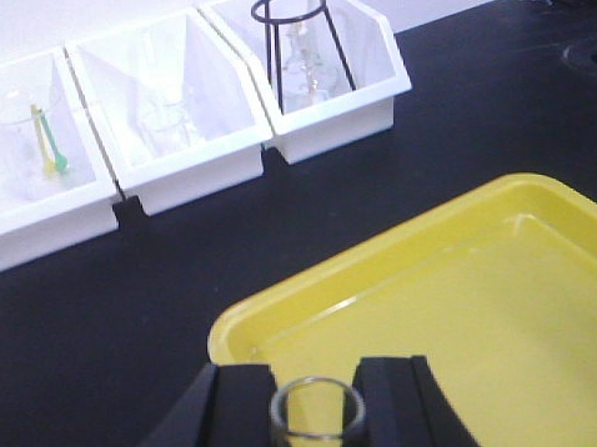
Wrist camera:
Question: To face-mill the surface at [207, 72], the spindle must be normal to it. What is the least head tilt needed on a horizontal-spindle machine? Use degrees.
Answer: 10

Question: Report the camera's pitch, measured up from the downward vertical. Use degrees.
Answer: 51

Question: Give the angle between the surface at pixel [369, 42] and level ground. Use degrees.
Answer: 82

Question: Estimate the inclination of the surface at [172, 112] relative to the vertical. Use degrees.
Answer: 76

